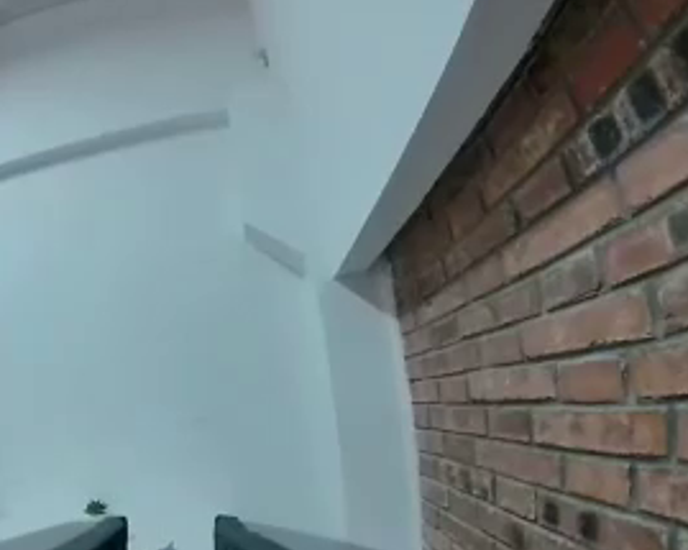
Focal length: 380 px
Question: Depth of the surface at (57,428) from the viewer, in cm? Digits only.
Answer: 88.5

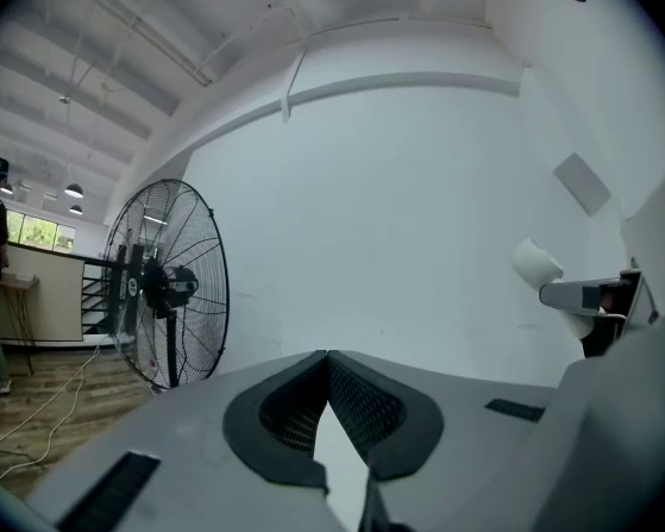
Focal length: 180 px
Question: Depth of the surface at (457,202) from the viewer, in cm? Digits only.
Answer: 48.8

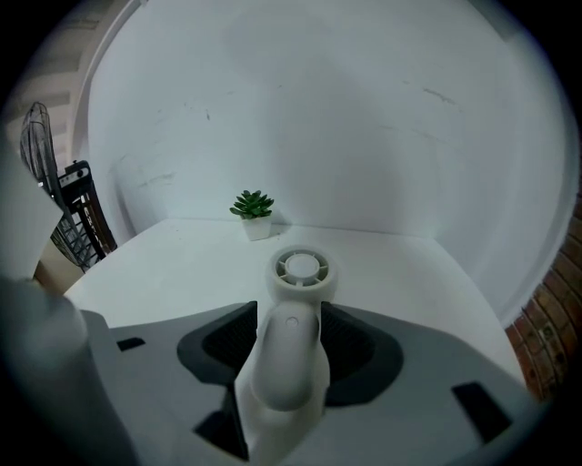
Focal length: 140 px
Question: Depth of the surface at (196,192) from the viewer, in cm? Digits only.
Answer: 30.3

